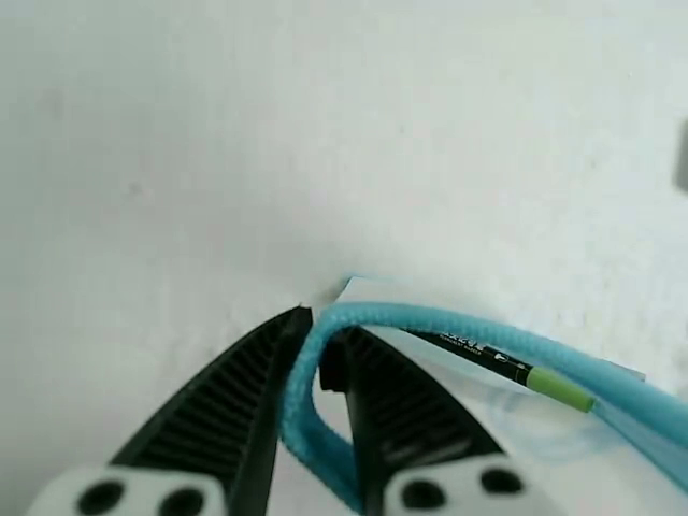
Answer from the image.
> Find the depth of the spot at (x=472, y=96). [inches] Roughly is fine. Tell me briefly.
It's roughly 11 in from the lens.
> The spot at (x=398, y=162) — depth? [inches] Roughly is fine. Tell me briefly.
Estimated at 11 in.
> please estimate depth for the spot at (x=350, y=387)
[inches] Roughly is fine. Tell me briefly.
That's 4 in.
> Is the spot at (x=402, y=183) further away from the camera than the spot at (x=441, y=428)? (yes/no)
yes
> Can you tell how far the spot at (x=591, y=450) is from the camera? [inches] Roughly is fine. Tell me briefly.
Somewhere near 11 in.
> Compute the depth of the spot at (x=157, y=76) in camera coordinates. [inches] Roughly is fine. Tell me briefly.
11 in from the camera.
